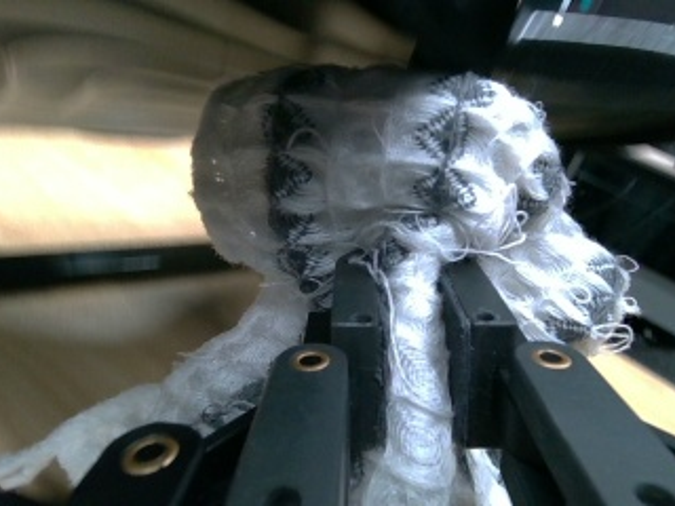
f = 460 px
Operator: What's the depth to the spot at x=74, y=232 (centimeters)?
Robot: 34.5 cm.
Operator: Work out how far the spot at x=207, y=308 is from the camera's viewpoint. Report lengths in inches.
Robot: Close to 12.5 in.
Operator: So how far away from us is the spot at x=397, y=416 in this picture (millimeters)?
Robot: 77 mm, roughly.
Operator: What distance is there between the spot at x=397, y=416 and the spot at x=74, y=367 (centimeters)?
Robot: Roughly 23.2 cm in a straight line.
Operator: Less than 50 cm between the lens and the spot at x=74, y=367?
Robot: Yes
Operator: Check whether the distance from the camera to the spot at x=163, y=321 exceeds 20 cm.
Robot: Yes
